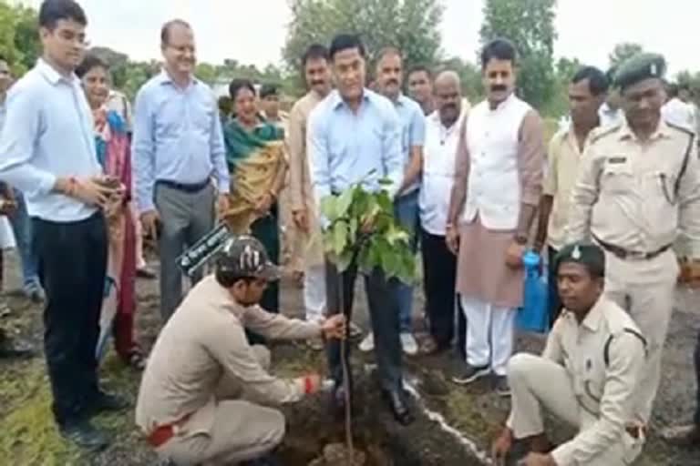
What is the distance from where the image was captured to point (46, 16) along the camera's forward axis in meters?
4.17

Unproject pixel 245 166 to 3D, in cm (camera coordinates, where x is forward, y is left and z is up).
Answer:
(577, 70, 45)

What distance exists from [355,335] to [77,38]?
2.87 meters

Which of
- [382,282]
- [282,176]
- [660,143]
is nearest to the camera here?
[660,143]

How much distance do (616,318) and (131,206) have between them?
313 cm

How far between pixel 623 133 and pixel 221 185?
250cm

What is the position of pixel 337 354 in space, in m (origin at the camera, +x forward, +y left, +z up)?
(4.96, 0.07, -0.70)

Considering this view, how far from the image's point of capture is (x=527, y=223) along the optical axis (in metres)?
4.95

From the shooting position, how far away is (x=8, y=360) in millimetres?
5910

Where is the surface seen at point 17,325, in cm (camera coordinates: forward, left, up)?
(662, 255, -71)

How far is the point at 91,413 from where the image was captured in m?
4.80

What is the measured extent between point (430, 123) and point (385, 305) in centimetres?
151

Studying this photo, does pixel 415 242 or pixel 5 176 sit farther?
pixel 415 242

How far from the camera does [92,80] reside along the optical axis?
576cm

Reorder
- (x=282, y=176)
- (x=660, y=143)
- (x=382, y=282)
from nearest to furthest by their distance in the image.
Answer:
(x=660, y=143) → (x=382, y=282) → (x=282, y=176)

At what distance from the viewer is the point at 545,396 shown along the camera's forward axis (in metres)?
3.89

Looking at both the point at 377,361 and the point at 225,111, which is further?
the point at 225,111

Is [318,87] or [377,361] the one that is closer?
[377,361]

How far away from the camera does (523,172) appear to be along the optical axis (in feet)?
16.1

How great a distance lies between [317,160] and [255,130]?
1.02 m

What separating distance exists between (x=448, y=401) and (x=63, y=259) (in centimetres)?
234

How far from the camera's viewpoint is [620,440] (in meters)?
3.54

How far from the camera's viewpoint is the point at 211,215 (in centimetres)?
536
